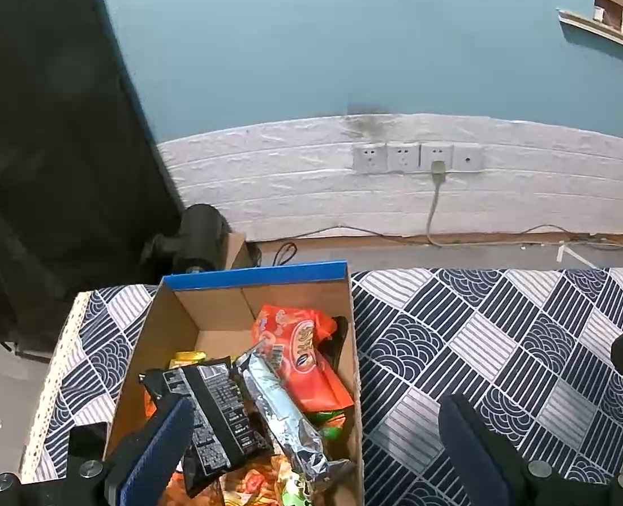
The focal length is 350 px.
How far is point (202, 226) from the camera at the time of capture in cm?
84.6

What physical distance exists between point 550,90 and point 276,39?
60.2 centimetres

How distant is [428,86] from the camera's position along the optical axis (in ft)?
2.145

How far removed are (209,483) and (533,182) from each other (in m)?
0.943

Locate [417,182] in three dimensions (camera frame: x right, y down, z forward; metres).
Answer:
(0.260, -0.179, 0.826)

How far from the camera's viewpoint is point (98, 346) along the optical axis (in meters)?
0.422

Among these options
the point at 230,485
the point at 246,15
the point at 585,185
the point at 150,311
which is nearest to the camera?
the point at 230,485

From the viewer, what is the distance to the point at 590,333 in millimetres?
335

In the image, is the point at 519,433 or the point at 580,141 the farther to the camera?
the point at 580,141

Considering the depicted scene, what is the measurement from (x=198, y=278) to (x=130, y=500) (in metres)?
0.313

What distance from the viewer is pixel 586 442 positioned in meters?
0.248

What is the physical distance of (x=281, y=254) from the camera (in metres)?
0.990

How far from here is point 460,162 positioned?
772mm

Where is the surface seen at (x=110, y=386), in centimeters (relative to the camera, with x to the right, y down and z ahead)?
(-27.1, 16.9, 38.3)

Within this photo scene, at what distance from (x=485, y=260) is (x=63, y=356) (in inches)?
39.20

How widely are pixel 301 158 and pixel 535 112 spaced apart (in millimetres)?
573

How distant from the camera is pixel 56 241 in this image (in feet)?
1.654

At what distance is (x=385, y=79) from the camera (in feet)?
2.151

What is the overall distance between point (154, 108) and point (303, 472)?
0.793 m

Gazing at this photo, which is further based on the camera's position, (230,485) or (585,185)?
(585,185)

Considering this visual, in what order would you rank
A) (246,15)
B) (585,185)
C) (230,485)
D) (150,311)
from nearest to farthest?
(230,485) < (150,311) < (246,15) < (585,185)

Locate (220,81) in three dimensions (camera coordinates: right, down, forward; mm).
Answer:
(-194, -377, 673)

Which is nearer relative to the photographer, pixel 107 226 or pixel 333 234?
pixel 107 226
